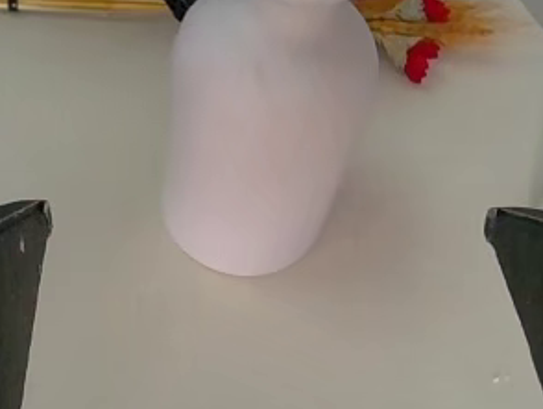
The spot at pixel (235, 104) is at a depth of 0.250 m.
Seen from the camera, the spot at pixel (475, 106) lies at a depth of 0.421 m.
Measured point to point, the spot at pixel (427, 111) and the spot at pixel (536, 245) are 0.325 m apart.
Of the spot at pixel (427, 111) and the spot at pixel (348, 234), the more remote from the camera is the spot at pixel (427, 111).
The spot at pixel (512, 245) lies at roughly 0.100 m from the camera.
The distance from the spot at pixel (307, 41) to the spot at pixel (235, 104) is 0.034 m.
